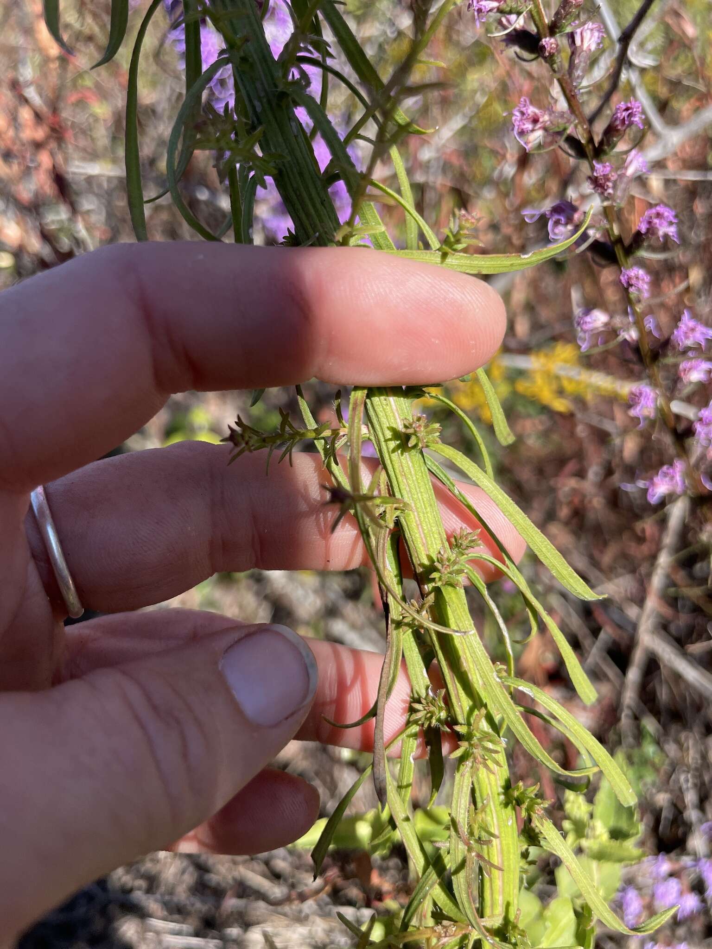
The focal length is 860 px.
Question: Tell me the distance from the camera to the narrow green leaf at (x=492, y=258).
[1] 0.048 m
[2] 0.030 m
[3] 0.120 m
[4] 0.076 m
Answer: 3

